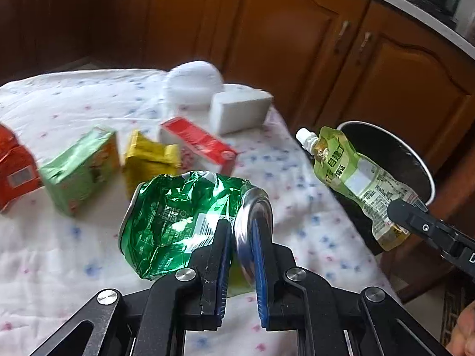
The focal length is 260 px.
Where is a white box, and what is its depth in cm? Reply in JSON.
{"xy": [239, 112], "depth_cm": 32.0}
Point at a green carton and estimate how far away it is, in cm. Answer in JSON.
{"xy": [80, 170], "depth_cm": 19.2}
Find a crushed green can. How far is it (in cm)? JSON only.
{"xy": [176, 220], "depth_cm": 12.5}
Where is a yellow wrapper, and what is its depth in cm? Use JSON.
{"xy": [147, 158], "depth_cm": 21.8}
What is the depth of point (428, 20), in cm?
44.9
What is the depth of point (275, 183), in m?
0.29
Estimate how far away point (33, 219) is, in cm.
17.9
